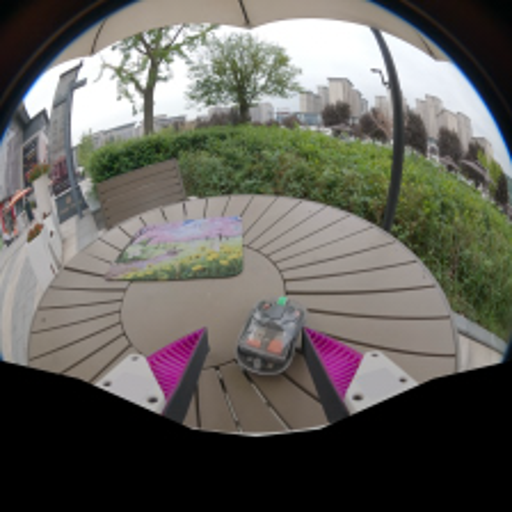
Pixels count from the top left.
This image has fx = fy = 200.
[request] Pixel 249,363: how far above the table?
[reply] about 26 millimetres
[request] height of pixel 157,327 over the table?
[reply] about 0 millimetres
